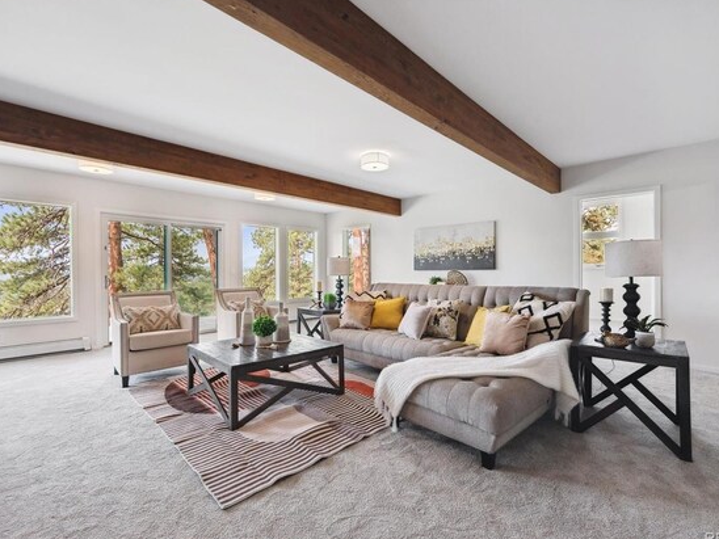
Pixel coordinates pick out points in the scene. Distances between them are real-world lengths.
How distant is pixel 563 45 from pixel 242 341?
3.06 metres

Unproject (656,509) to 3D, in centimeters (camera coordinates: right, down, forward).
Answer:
(135, 109, 158)

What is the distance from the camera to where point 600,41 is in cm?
198

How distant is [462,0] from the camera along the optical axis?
5.57 feet

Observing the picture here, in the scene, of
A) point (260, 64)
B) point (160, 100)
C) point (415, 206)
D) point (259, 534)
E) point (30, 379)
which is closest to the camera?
point (259, 534)

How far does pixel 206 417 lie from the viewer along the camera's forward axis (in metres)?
2.66

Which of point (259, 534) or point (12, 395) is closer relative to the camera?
point (259, 534)

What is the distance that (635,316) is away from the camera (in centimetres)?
240

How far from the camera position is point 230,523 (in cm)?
157

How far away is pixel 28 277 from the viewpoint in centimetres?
460

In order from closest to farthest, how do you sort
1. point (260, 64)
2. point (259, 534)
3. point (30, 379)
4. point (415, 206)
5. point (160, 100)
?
point (259, 534) → point (260, 64) → point (160, 100) → point (30, 379) → point (415, 206)

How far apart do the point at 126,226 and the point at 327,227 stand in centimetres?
366

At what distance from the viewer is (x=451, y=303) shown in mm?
3548

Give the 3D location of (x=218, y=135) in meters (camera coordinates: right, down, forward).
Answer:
(-1.32, -1.26, 3.43)

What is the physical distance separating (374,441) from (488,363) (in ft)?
2.99

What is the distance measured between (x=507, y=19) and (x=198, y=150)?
3.16 m

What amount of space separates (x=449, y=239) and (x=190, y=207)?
4180 mm

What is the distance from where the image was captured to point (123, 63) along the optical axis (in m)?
2.24

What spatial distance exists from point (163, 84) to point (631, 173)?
4709 millimetres

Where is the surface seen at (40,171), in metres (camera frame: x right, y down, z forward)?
(-4.00, -1.24, 4.64)

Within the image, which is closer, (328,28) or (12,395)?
(328,28)

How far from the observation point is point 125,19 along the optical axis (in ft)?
6.03

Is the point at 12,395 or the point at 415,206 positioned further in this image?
the point at 415,206
